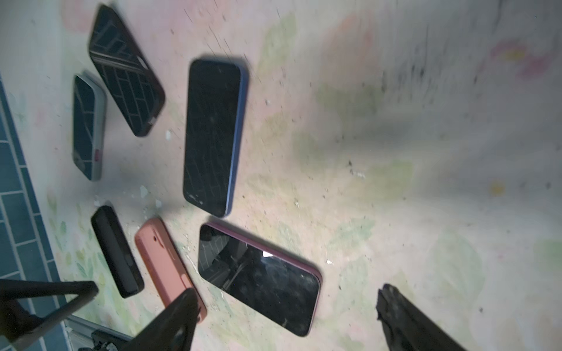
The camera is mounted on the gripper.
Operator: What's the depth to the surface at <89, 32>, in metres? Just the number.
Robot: 0.29
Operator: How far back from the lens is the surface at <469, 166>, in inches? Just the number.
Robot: 5
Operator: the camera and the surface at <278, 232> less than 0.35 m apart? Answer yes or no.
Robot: Yes.
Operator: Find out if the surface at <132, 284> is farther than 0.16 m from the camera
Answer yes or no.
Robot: Yes.
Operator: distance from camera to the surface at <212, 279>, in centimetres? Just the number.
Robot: 24
